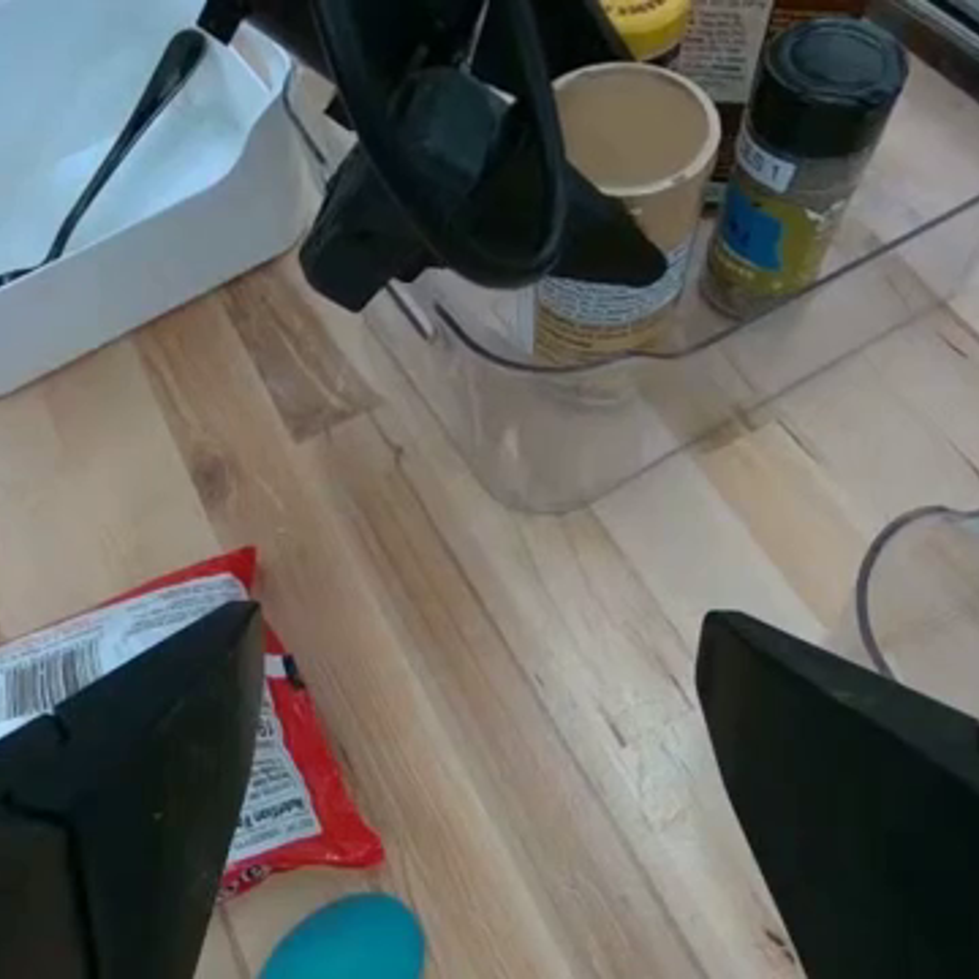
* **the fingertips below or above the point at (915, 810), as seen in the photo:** above
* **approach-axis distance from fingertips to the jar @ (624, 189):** 17.1 cm
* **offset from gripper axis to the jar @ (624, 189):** 5.3 cm right, 4.9 cm up
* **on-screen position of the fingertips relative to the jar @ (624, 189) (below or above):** below
